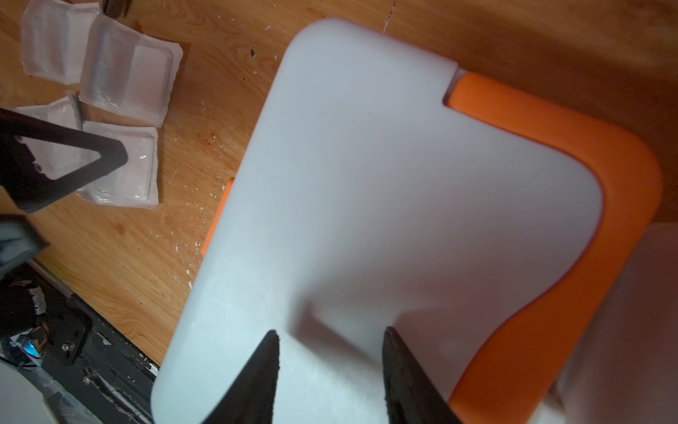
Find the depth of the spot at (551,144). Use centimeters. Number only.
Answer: 8.3
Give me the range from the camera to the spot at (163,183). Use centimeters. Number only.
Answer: 30.1
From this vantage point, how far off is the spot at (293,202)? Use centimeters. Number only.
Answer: 10.2
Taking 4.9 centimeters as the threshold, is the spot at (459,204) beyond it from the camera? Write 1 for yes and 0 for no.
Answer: 1
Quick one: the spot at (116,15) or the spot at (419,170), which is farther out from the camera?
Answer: spot at (116,15)
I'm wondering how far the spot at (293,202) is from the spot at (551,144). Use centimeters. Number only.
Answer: 9.7
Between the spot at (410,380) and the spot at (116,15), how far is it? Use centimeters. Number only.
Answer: 46.8
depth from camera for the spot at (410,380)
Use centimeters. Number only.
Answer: 6.9
